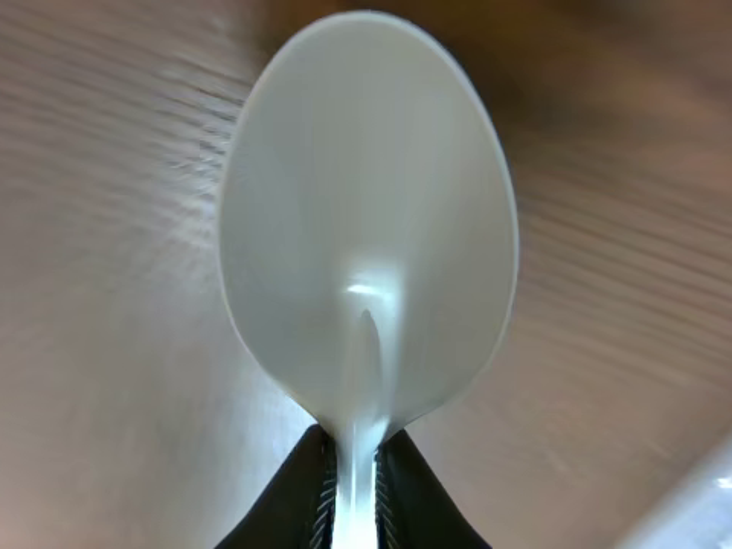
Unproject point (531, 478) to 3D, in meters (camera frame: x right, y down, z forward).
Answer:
(0.049, 0.061, 0.149)

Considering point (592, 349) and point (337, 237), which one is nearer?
point (337, 237)

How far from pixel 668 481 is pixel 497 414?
62 mm

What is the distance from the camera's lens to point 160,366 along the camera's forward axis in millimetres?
124

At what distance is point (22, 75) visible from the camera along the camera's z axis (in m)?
0.087

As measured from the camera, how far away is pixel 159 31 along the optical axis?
0.083m

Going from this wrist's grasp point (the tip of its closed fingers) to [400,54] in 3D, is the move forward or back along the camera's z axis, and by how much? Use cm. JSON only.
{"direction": "back", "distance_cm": 2.2}

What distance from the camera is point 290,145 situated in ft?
0.261

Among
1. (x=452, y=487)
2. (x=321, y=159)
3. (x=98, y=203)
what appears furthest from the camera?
(x=452, y=487)

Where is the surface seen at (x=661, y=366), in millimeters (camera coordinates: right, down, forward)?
(74, 23, 125)

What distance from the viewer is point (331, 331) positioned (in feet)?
0.301

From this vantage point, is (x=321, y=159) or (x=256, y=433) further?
(x=256, y=433)

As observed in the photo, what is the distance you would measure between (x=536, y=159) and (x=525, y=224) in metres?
0.014

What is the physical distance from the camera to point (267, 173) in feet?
0.269

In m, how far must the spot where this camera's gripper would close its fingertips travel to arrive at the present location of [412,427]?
0.046

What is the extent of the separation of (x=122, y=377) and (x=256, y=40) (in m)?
0.091

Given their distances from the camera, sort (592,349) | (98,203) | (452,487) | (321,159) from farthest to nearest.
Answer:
(452,487) > (592,349) > (98,203) > (321,159)

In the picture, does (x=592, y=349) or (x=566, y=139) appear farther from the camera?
(x=592, y=349)

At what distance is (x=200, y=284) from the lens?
0.111 meters

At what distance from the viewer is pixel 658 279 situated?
112 millimetres

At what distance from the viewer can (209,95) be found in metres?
0.089

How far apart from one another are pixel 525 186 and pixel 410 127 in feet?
0.110

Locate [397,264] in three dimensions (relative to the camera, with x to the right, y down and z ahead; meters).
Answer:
(0.005, -0.002, 0.088)

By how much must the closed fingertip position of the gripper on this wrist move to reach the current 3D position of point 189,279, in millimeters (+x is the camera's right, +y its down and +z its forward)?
(-36, -33, 16)

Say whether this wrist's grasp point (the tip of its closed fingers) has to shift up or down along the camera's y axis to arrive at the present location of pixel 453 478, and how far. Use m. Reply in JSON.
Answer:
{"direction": "down", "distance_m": 0.027}

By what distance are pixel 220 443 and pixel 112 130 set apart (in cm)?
9.0
